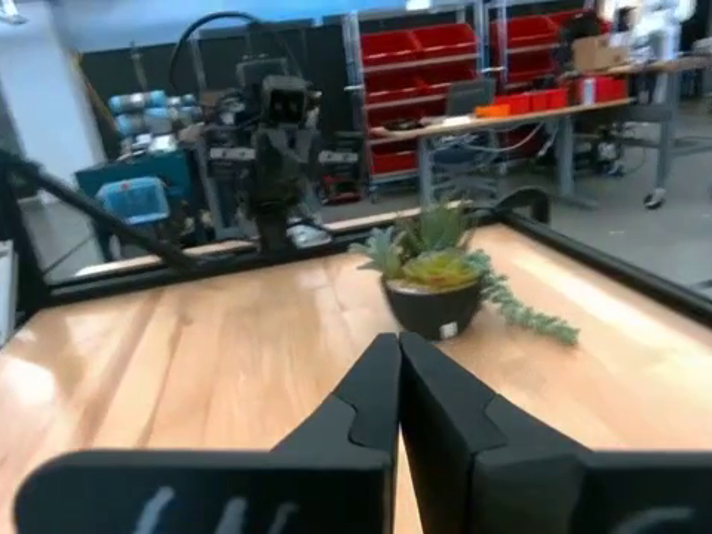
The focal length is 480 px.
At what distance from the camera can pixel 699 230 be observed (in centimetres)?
285.1

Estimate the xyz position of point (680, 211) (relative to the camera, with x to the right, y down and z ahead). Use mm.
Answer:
(2165, -372, 3218)

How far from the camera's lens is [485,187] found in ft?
12.850

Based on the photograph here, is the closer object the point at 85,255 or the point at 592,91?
the point at 85,255

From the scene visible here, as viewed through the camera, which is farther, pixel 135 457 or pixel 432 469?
pixel 432 469

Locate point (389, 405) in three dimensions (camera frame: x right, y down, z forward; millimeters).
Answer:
(5, 20, 70)

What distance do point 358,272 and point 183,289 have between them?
0.251 meters

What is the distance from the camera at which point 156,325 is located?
576mm

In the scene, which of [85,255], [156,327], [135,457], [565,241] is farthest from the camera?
[85,255]

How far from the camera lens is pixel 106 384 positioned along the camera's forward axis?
0.461 meters

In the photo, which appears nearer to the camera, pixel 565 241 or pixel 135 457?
pixel 135 457

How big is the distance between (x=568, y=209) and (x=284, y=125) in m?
3.410

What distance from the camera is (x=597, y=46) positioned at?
3561 mm

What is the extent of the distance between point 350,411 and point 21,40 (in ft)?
16.056

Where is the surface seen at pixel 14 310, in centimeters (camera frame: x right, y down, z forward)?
(-46.5, 5.9, 63.9)

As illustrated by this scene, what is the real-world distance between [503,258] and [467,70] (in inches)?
152.37

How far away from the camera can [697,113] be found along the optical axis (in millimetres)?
4077

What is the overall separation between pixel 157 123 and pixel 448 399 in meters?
2.837

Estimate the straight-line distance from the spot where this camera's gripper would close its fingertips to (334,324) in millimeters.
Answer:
420

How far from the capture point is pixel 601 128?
12.343ft

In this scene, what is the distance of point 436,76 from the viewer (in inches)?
159.16

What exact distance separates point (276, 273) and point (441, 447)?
2.107 ft

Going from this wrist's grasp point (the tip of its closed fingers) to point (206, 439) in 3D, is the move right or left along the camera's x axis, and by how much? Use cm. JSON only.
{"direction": "left", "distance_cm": 12.5}

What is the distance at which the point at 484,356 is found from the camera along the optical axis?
1.421 feet

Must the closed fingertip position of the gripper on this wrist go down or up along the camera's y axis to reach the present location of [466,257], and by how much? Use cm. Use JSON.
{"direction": "up", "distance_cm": 2.8}

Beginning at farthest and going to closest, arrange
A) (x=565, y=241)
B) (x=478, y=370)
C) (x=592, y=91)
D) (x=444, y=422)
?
(x=592, y=91) → (x=565, y=241) → (x=478, y=370) → (x=444, y=422)

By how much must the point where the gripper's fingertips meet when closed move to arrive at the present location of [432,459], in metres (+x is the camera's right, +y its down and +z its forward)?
(0.003, 0.011, -0.034)
